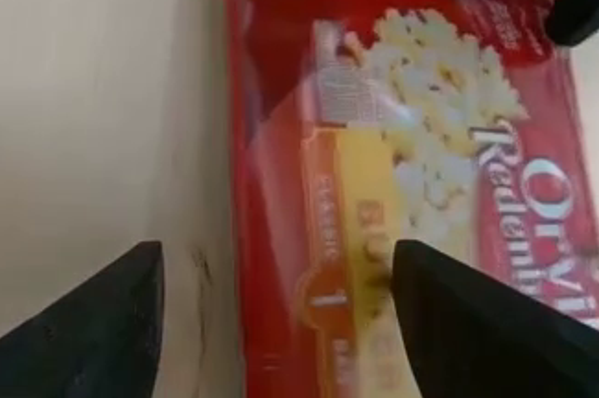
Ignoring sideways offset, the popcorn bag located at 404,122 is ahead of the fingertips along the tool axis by 2.2 cm.
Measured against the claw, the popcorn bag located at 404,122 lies right.
